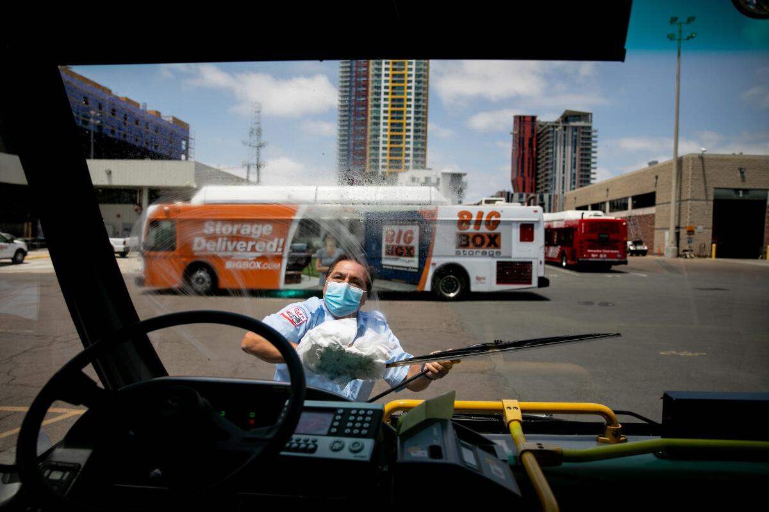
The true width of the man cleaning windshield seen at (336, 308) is 0.48 m.
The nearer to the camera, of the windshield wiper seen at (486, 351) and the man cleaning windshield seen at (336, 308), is the windshield wiper.
